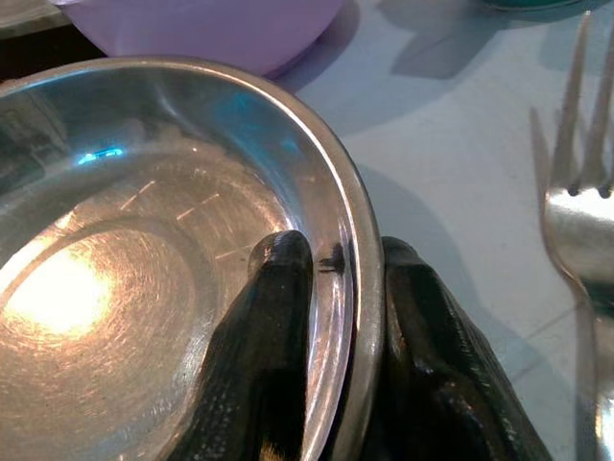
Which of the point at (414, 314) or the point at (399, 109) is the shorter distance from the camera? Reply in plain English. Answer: The point at (414, 314), by the look of it.
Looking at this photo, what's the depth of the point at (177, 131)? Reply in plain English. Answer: Maybe 5.6 in.
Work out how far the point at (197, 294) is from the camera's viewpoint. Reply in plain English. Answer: The point at (197, 294) sits about 4.8 in away.
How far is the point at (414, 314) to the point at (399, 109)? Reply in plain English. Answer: About 4.5 in apart.
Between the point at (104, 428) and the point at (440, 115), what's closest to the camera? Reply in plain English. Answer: The point at (104, 428) is nearer.
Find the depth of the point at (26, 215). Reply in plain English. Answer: About 6.0 in.
